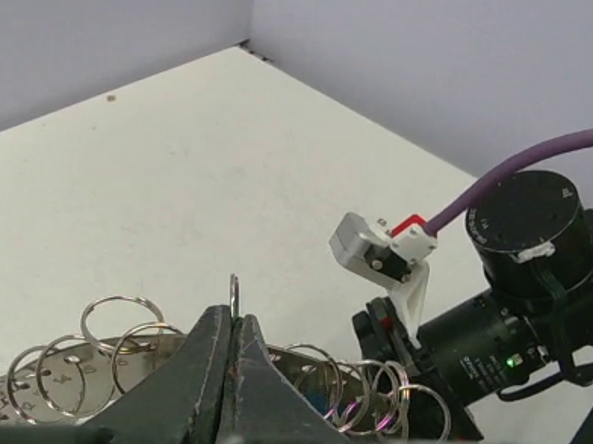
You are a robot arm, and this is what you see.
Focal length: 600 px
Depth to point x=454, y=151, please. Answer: 86.8 centimetres.
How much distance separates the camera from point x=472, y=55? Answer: 79.4 centimetres.
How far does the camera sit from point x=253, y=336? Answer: 12.3 centimetres.
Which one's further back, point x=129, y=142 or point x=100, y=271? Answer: Point x=129, y=142.
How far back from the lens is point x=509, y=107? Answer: 79.1 centimetres.
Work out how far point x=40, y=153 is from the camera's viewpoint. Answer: 70.3 centimetres.
